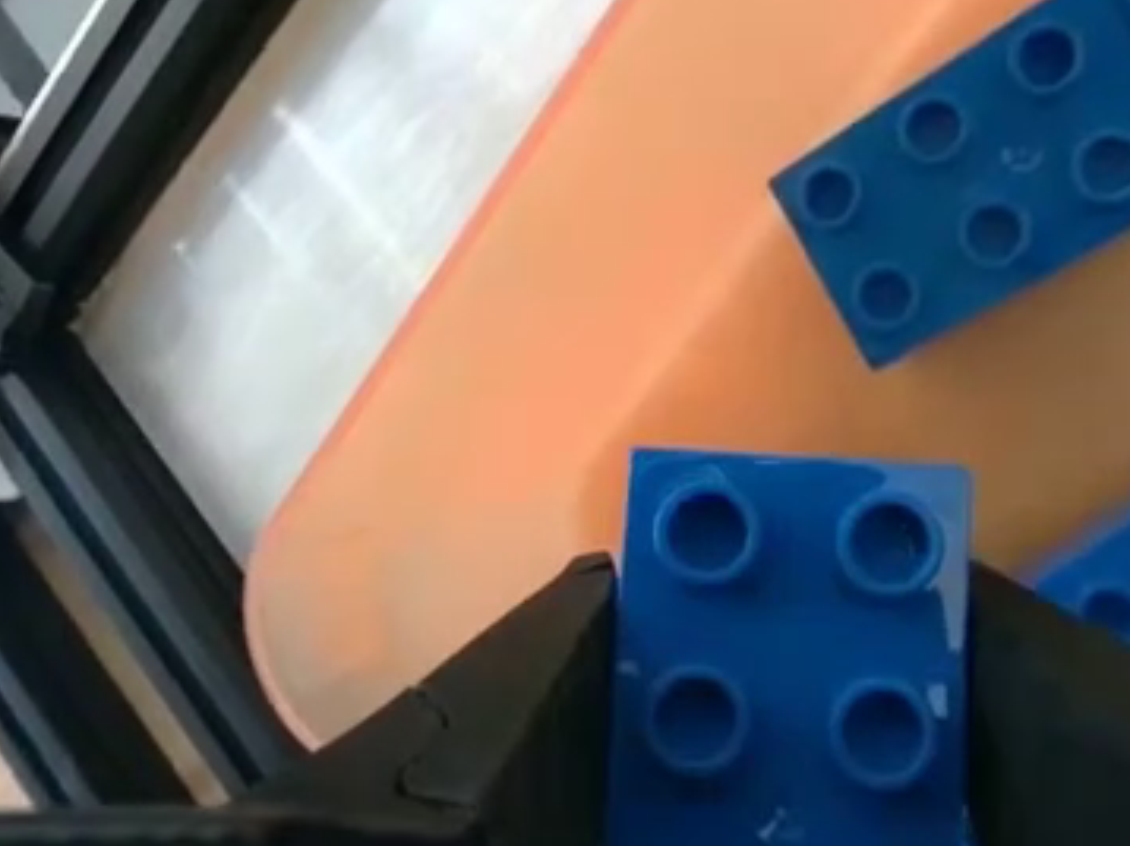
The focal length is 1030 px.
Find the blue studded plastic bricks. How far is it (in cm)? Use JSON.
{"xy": [1046, 137], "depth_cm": 12.9}
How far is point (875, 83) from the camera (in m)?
0.17
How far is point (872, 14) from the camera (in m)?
0.16
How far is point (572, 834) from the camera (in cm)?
8.3
